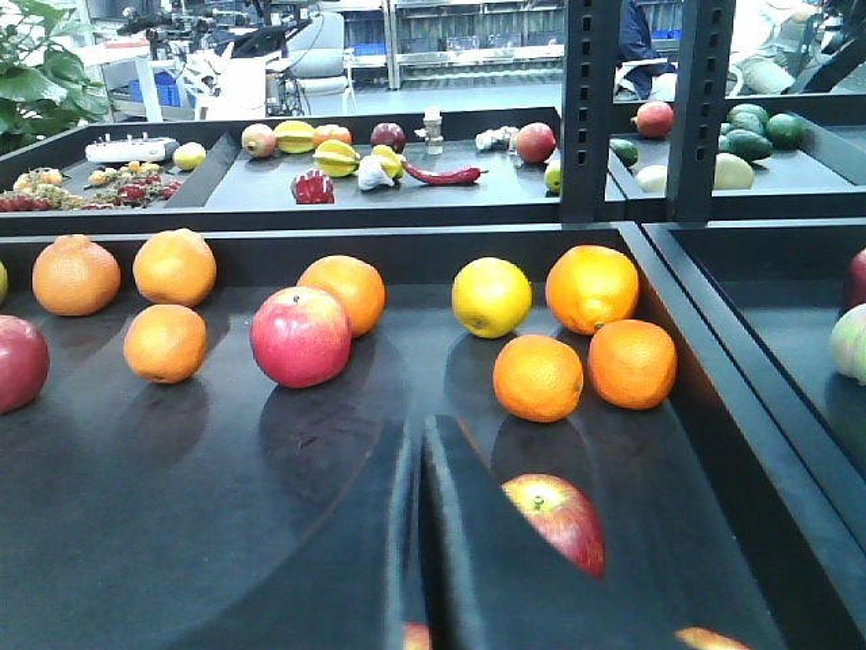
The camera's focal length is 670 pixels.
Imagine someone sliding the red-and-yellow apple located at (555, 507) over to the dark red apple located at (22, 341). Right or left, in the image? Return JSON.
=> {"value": "left"}
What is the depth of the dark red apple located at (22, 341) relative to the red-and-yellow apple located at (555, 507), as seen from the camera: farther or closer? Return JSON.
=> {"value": "farther"}
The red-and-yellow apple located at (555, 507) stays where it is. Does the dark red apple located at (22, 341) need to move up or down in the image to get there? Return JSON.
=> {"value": "down"}
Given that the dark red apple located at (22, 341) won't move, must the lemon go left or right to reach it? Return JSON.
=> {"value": "left"}
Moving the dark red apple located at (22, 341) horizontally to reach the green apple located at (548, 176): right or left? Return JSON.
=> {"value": "right"}
